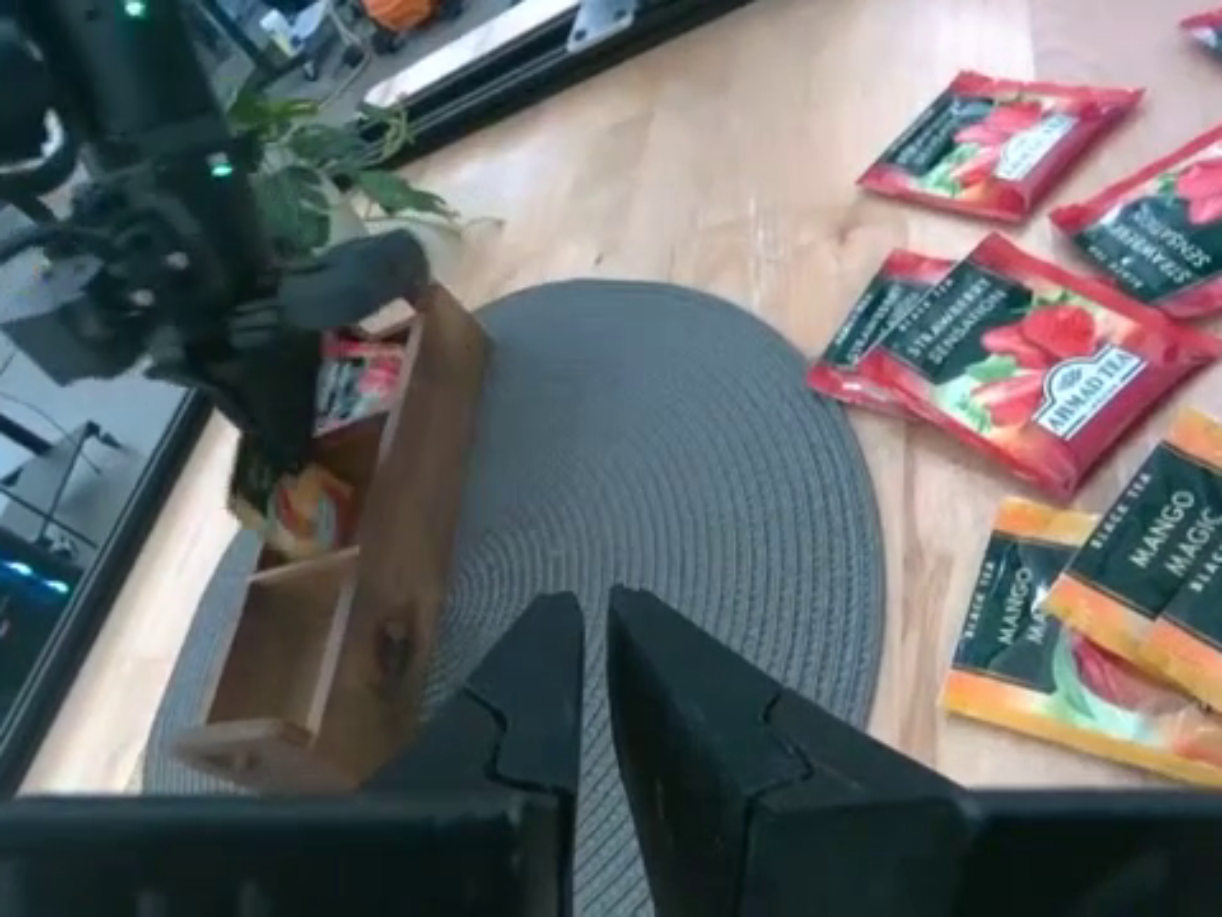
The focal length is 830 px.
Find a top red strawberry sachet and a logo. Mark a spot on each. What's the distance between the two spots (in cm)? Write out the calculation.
Top red strawberry sachet: at (1195, 230), depth ≈ 24.8 cm
Logo: at (1088, 380), depth ≈ 24.0 cm
Offset across the image ≈ 6.1 cm
Depth offset = 24.8 - 24.0 = 0.8 cm
Total distance = sqrt(offset across the image^2 + depth offset^2) = sqrt(6.1^2 + 0.8^2) = 6.2 cm
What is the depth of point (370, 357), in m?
0.423
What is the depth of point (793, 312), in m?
0.337
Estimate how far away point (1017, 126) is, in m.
0.312
